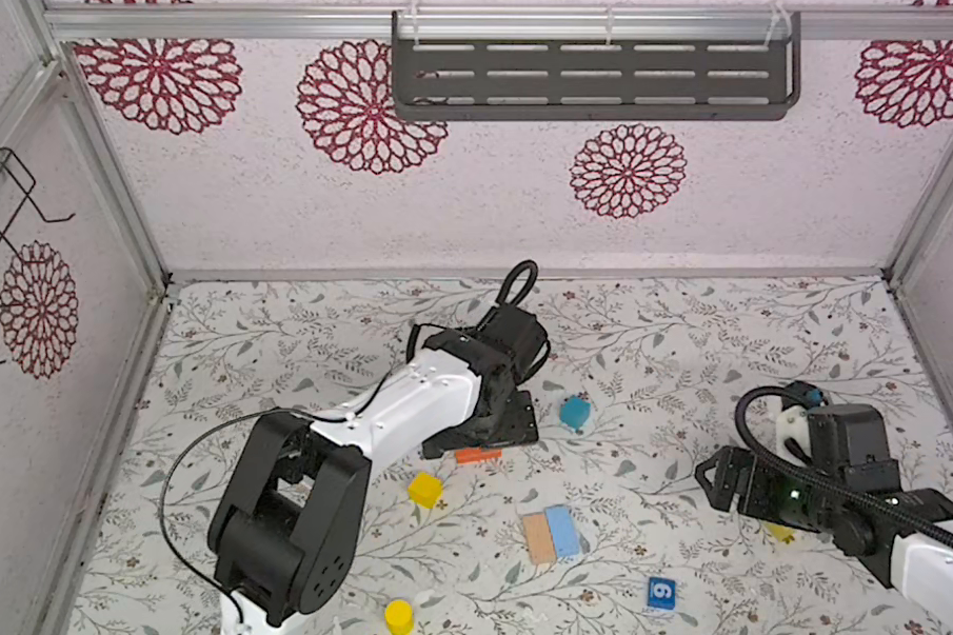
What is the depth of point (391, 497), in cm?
99.3
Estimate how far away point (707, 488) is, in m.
0.834
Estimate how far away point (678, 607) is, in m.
0.900
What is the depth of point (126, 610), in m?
0.899
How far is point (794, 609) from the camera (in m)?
0.901
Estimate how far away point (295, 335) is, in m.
1.166
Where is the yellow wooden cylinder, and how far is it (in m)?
(398, 617), 0.868 m
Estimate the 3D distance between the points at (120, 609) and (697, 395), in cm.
77.6
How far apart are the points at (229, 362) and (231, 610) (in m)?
0.619
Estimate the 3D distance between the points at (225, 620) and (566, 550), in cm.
45.0
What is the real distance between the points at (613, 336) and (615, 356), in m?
0.037
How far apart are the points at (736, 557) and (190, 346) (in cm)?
81.1
